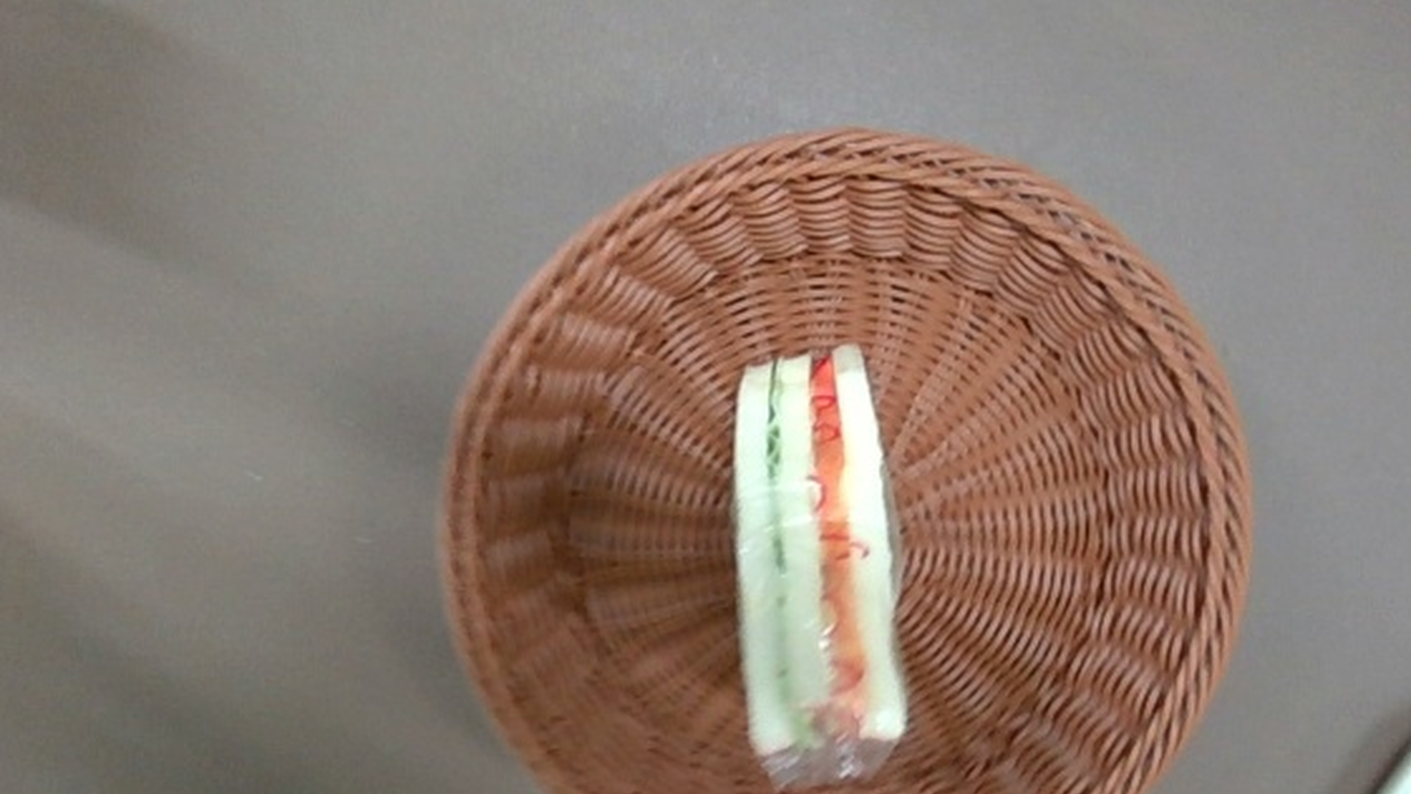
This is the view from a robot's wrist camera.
**Question:** Someone mistakenly called the smaller of these two the bigger one. Which did they call bigger, the sandwich or the basket seen at 598,417?
A) the basket
B) the sandwich
**Answer:** B)

**Question:** Suppose the basket seen at 598,417 and the sandwich traded containers that were each made to measure. Which would end up with spare room, the sandwich or the basket seen at 598,417?
A) the basket
B) the sandwich
**Answer:** B)

